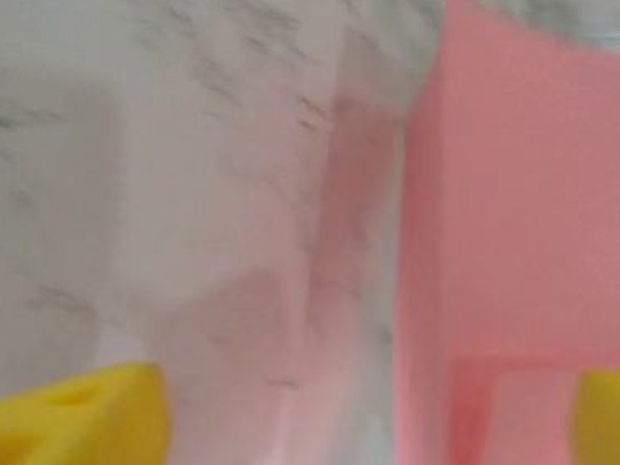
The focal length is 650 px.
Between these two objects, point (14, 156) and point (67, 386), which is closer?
point (67, 386)

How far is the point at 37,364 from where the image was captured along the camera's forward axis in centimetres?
14.8

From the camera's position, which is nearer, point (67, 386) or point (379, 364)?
point (67, 386)

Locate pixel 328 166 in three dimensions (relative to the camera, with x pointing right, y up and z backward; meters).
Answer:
(0.007, 0.023, -0.227)

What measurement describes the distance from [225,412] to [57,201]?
0.086 metres

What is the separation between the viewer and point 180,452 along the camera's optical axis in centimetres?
18.6

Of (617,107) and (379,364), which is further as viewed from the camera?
(379,364)

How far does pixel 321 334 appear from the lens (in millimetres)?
236

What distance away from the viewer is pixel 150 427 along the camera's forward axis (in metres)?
0.092

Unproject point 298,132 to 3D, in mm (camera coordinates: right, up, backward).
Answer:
(-3, 33, -212)

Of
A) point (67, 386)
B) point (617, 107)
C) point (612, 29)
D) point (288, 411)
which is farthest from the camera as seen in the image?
point (612, 29)

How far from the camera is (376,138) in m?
0.251

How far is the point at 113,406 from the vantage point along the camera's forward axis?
0.080m

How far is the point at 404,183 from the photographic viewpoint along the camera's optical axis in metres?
0.257

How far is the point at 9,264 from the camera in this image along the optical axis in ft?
0.458

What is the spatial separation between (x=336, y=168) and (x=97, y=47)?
10.3 centimetres

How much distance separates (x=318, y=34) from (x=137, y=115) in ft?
0.260

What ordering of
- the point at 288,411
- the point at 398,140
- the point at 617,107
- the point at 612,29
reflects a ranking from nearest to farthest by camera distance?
1. the point at 617,107
2. the point at 288,411
3. the point at 398,140
4. the point at 612,29

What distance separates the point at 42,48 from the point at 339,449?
18.2 cm

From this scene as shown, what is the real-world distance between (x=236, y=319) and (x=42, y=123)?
83 millimetres

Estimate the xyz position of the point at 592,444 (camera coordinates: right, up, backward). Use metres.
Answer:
(0.038, -0.029, -0.086)

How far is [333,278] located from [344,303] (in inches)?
0.54

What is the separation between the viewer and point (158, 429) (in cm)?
9.6
